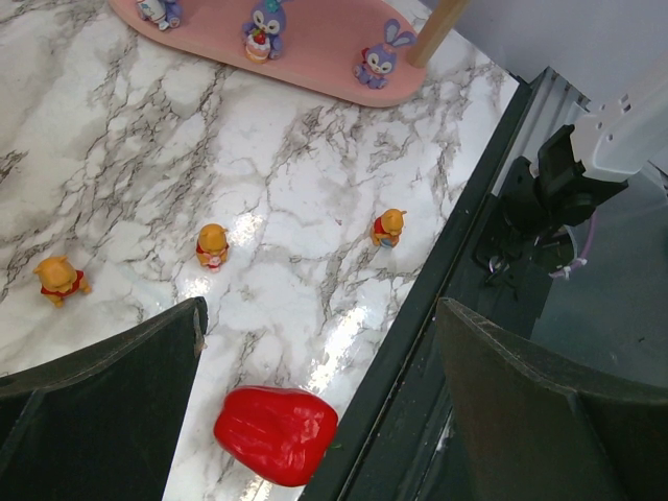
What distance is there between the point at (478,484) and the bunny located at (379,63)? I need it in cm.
45.0cm.

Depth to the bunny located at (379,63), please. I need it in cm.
46.0cm.

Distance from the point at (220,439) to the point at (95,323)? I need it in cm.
14.6cm.

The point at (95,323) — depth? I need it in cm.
34.1cm.

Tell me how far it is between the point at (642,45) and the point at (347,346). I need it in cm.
61.3cm.

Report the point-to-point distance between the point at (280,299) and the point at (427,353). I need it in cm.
16.9cm.

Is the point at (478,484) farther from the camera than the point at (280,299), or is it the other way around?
The point at (280,299).

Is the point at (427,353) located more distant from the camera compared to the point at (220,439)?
Yes.

